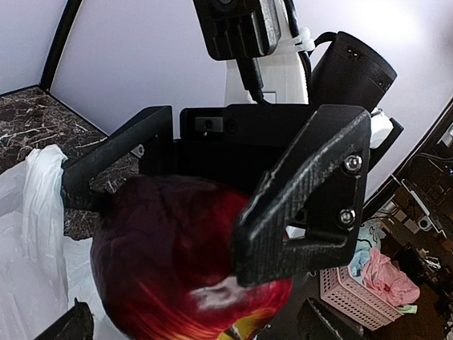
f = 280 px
fingertips to the red apple at (169, 291), full move in tool frame pls
(A) 1 centimetre to the left, 3 centimetres down, 1 centimetre back (B) 1 centimetre to the left, 3 centimetres up, 1 centimetre back
B
